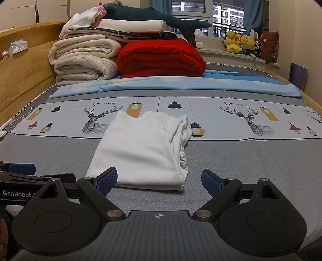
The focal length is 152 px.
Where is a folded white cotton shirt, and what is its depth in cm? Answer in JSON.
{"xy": [141, 149], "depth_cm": 34.6}
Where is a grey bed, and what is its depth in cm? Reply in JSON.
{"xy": [251, 160], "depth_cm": 35.3}
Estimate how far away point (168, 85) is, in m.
0.777
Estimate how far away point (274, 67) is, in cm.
113.4
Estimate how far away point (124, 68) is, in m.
0.895
